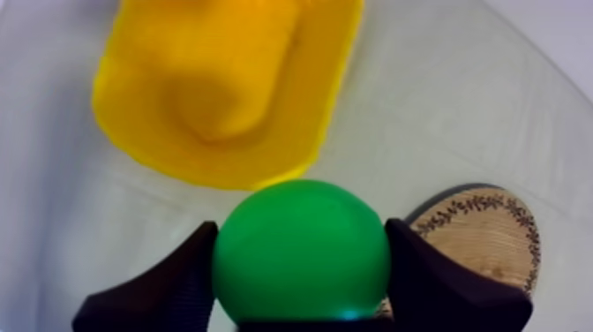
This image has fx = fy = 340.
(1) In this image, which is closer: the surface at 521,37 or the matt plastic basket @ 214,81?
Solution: the matt plastic basket @ 214,81
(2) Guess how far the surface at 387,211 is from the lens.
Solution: approximately 16.0 inches
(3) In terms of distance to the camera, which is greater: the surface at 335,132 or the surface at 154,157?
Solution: the surface at 335,132
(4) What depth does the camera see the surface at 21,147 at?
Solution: approximately 12.9 inches
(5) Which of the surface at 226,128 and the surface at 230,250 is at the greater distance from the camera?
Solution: the surface at 226,128
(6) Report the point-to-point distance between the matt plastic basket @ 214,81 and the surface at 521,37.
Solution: approximately 17.6 inches
